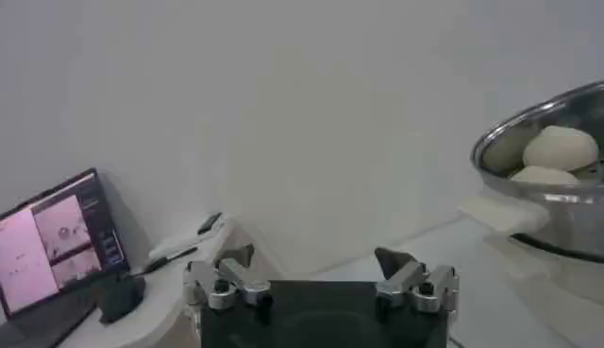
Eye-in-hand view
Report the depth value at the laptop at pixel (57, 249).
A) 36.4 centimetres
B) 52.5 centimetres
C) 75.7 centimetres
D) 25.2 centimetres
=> C
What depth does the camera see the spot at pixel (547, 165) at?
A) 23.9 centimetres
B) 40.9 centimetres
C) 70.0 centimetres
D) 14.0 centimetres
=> B
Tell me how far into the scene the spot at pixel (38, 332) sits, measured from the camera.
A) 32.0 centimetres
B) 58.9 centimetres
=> B
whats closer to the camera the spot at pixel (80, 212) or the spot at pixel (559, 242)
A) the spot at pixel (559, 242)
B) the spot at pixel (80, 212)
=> A
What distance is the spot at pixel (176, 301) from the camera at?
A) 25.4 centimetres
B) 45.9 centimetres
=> B
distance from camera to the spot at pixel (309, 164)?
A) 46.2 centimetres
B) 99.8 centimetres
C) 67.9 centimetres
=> C
